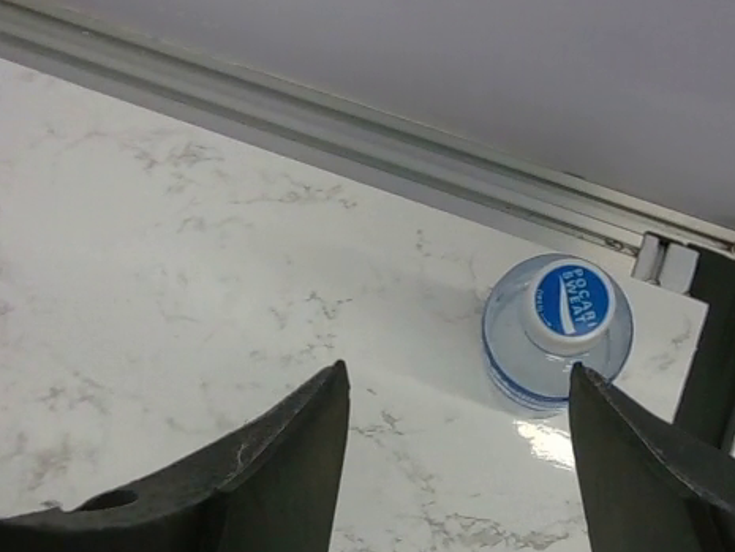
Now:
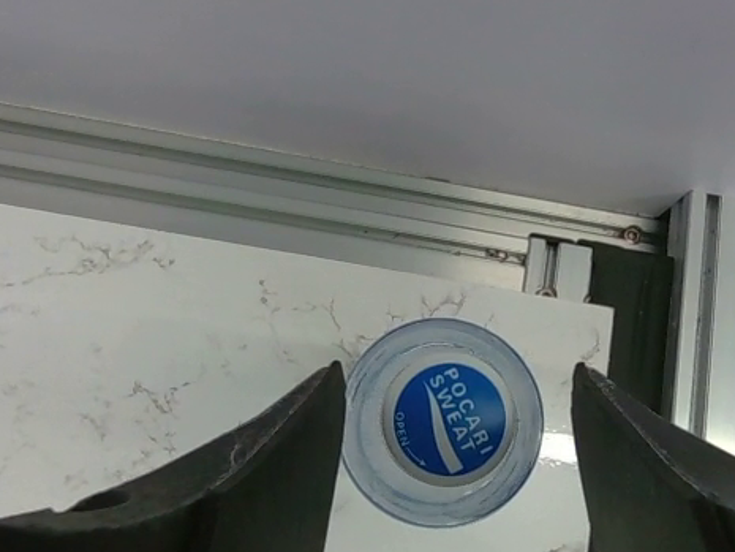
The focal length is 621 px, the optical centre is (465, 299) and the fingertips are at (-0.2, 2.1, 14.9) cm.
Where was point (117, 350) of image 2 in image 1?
[303, 264]
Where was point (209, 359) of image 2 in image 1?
[369, 284]
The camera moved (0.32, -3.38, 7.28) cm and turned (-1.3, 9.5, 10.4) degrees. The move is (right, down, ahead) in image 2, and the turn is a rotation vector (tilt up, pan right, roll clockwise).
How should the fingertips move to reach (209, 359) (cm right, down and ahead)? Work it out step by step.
Match in image 1: (369, 284)
Lens distortion: small
Without the rotation = (369, 284) rotated by (1.3, -9.5, -10.4) degrees = (258, 297)
Shift in y = 297 - 359 = -62 px
Pixels from centre = 297 - 299 = -2 px
Depth = (focal length · move down - pixels from centre · move ahead) / shift = (621 · (-3.38) - (-2) · 7.28) / (-62) = (-2098.98 - (-14.56)) / (-62) = -2084.42 / (-62) = 33.6 cm
Right of the camera = (x - centre x) · depth / focal length = (209 - 465) · 33.6 / 621 = -13.9 cm
Down from the camera = (y - centre y) · depth / focal length = (359 - 299) · 33.6 / 621 = 3.2 cm
Offset = (right, down, depth) - fingertips = (-13.9, 3.2, 33.6) - (-0.2, 2.1, 14.9) = (-13.7, 1.1, 18.7) cm
Would closing now pinch that exact spot? no
